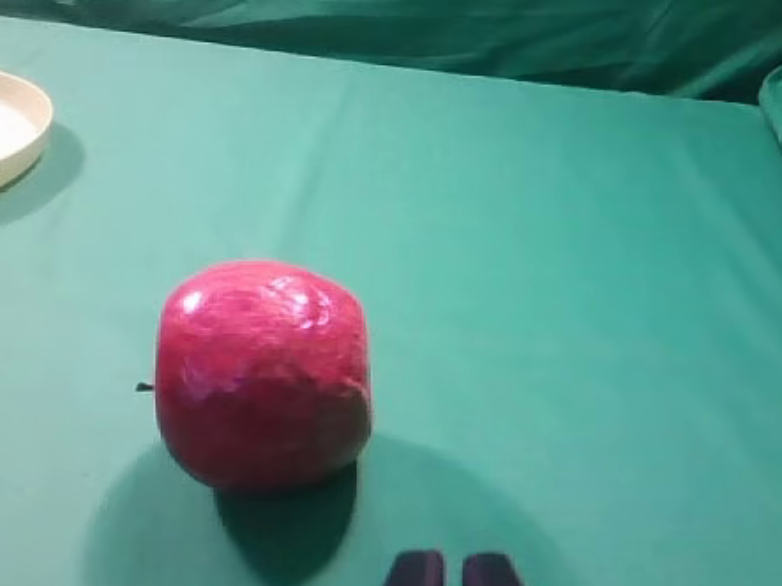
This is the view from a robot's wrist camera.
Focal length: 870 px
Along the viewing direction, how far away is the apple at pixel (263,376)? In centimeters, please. About 27 cm.
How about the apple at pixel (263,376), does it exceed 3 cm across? yes
